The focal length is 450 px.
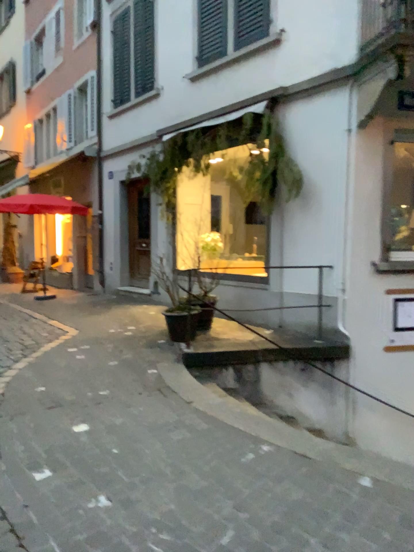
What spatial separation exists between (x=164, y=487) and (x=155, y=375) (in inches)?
81.3

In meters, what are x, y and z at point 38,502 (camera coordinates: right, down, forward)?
(-0.85, 1.19, 2.30)

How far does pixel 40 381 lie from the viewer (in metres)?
4.22

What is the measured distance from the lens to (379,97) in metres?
4.48

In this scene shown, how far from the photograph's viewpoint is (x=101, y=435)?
3.05 meters

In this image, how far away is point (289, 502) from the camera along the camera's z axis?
2.24 meters

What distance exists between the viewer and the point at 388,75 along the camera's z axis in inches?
173

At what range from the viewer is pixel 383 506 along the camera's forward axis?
220cm

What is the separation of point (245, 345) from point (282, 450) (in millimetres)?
2118

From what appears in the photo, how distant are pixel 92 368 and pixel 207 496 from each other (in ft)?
8.50

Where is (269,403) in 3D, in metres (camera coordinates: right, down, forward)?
(0.59, 1.25, 4.22)

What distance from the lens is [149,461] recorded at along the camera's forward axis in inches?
105

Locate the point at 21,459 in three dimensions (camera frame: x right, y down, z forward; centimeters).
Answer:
(-113, 116, 277)

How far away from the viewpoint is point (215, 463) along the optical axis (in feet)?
8.68

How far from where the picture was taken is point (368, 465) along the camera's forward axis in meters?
2.62
